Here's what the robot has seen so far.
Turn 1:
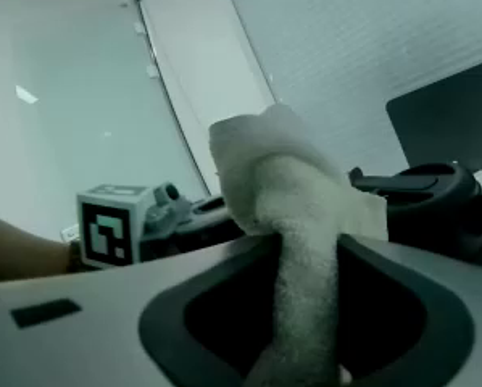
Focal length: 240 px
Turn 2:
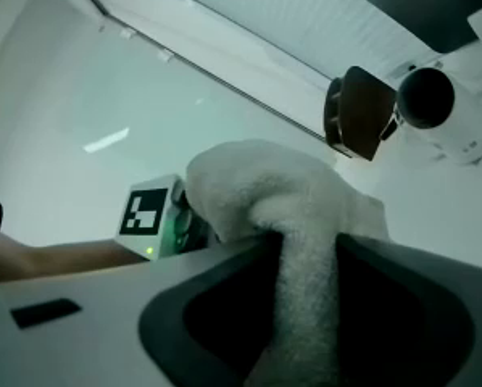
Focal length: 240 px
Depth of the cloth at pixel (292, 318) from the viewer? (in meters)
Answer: 0.10 m
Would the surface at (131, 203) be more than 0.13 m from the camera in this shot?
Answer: yep
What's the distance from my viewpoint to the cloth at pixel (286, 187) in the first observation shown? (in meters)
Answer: 0.11 m
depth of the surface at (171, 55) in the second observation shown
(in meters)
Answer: 1.54 m
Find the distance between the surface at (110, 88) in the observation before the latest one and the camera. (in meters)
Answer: 1.48 m
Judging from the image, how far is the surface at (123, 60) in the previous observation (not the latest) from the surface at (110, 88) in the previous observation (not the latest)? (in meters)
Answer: 0.23 m
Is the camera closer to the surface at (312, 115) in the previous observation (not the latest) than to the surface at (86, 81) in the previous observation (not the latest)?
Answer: yep
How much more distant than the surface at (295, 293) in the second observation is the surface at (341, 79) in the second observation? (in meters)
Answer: 0.35 m
